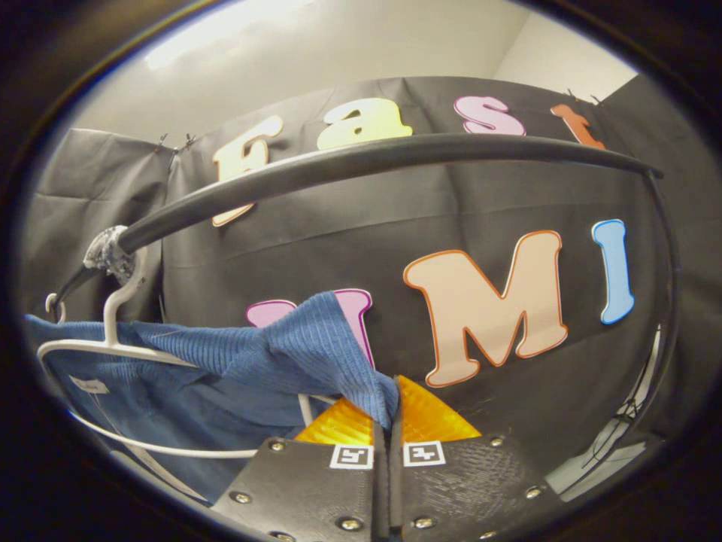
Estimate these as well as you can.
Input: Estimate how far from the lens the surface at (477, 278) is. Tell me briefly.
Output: 405 millimeters, roughly.
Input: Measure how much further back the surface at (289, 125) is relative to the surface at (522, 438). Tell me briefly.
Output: It's 186 millimeters deeper.
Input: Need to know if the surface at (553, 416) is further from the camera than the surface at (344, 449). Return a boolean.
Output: true
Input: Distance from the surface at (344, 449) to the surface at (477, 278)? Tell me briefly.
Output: Estimated: 411 millimeters.
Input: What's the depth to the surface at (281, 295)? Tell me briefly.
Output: Somewhere near 485 millimeters.
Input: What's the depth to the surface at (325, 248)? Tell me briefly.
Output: Roughly 472 millimeters.
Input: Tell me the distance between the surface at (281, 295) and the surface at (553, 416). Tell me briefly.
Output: About 755 millimeters, straight-line.
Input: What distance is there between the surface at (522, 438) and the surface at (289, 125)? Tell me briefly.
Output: roughly 1144 millimeters
